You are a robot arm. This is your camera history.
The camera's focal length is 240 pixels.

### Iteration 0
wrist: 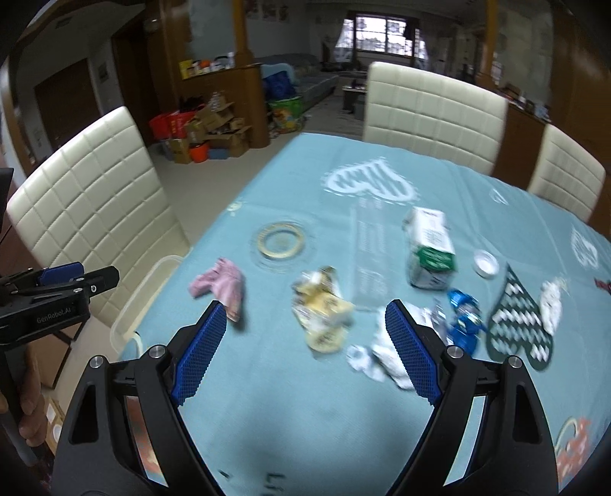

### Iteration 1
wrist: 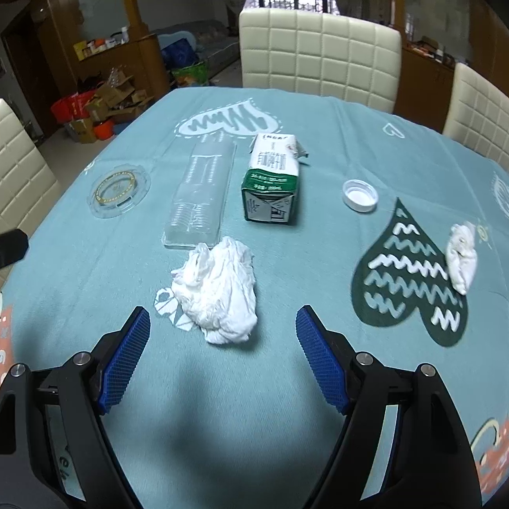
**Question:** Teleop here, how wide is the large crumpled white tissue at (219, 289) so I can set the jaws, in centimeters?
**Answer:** 5.6 cm

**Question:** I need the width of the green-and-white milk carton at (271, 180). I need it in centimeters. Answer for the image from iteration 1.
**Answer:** 4.7 cm

